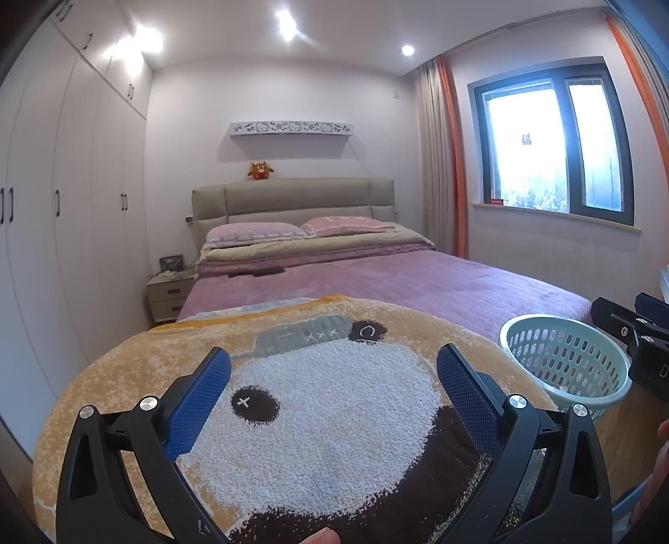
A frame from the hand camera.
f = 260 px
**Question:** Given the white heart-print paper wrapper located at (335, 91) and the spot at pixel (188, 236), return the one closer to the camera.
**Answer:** no white heart-print paper wrapper in this image

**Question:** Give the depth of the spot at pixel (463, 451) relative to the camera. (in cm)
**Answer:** 15 centimetres

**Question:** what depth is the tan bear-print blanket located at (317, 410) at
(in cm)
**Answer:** 21 centimetres

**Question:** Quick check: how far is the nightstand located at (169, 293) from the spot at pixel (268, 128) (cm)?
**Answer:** 162 centimetres

